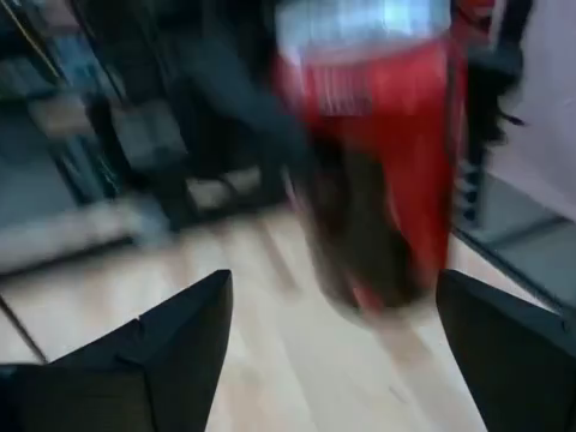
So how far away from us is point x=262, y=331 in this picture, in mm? That's 447 mm.
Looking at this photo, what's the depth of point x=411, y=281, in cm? Maybe 15.6 cm.
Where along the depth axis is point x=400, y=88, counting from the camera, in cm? That's 11.2 cm.
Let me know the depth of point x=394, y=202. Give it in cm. The camera is 13.2 cm from point x=394, y=202.
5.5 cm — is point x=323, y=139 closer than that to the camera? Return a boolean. false
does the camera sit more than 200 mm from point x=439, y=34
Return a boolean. false
